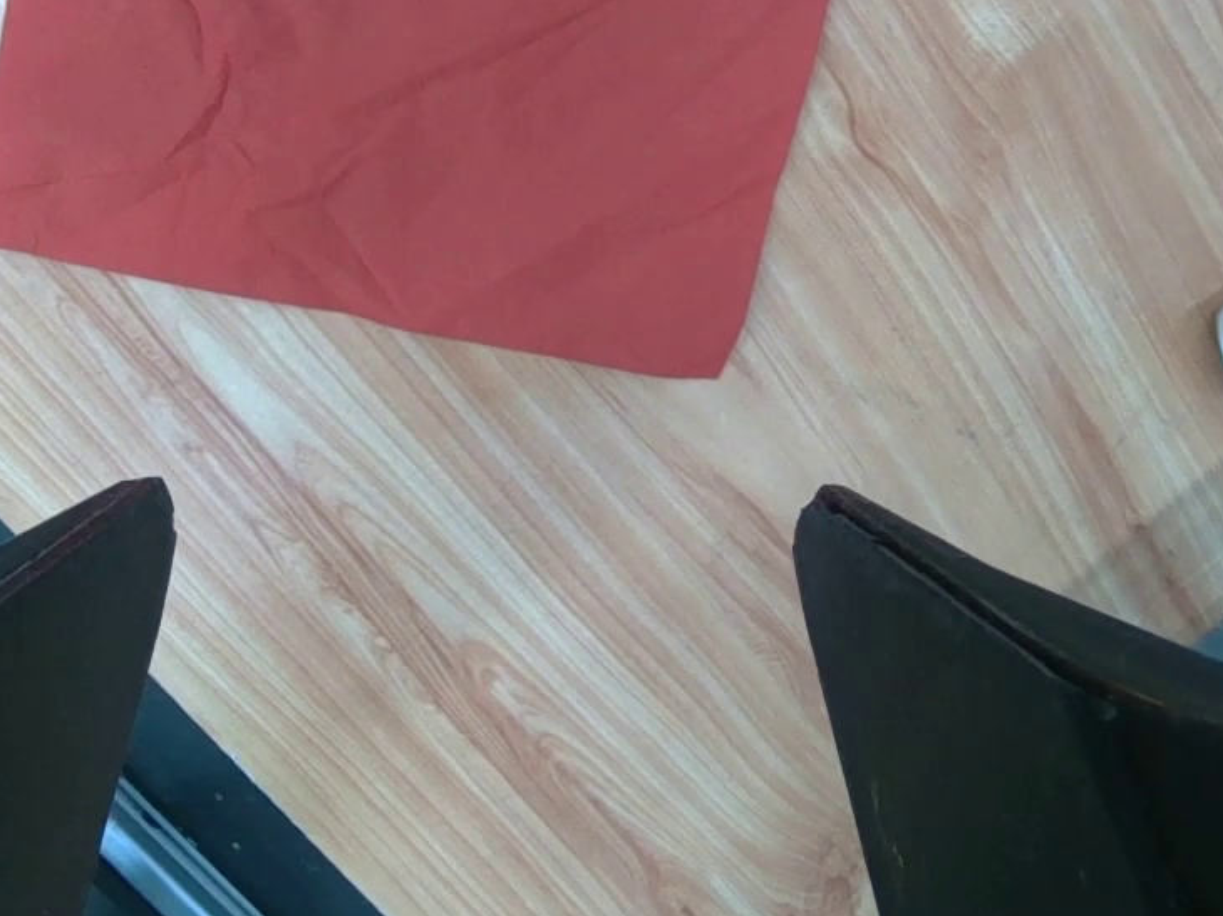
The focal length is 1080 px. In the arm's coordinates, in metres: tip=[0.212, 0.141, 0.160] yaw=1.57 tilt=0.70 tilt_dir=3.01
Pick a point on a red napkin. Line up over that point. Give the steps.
Red napkin: pixel (417, 10)
Where the gripper would land: (424, 341)
Gap right in the image ≈ 0.000 m
Gap up in the image ≈ 0.085 m
Image right, in the arm's axes = (cos(yaw), sin(yaw)) = (cos(1.57), sin(1.57)) = (0.001, 1.000)
Image up, in the arm's axes = (-sin(yaw), cos(yaw)) = (-1.000, 0.001)
Move = gap right × image right + gap up × image up = 0.000 × (0.001, 1.000) + 0.085 × (-1.000, 0.001) = (-0.085, 0.000) m
New position = tip + move = (0.212, 0.141) + (-0.085, 0.000) = (0.127, 0.141) m
Length of the move = √((-0.085)² + 0.000²) = 0.085 m
Lined up already (within 0.02 m)? 0.085 ≥ 0.02, so no
